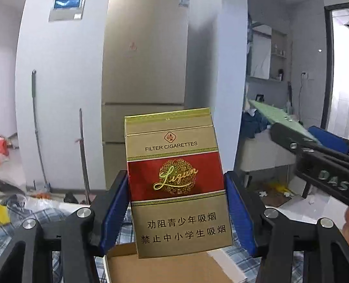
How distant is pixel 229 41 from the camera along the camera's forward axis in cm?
128.0

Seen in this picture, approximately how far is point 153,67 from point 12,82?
295.8 centimetres

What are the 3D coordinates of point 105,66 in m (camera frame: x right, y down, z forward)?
(-0.416, -0.440, 1.073)

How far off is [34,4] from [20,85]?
0.77 m

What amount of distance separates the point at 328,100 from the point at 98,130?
2.30 m

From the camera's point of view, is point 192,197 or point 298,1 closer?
point 192,197

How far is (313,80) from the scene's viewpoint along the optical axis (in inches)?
65.93

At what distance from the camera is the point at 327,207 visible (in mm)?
529

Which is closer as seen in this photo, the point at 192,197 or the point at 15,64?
the point at 192,197

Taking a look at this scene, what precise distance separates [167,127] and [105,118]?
1135 mm

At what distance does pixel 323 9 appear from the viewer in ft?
4.27

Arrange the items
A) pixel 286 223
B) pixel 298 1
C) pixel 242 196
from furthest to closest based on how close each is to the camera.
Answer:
1. pixel 298 1
2. pixel 242 196
3. pixel 286 223

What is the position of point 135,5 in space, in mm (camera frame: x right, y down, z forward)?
(-246, -831, 990)

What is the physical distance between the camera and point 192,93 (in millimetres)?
1776

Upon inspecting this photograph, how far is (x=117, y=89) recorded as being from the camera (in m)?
1.13

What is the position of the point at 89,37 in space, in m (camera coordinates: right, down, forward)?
(-0.737, -0.873, 1.403)

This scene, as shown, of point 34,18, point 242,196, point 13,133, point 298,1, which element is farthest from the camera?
point 13,133

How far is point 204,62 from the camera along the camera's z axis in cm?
153.4

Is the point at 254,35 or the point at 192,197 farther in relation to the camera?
the point at 254,35

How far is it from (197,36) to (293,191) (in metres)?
2.07

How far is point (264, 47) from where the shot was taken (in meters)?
1.79

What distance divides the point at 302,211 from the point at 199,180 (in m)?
2.16

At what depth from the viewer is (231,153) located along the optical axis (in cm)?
156.4
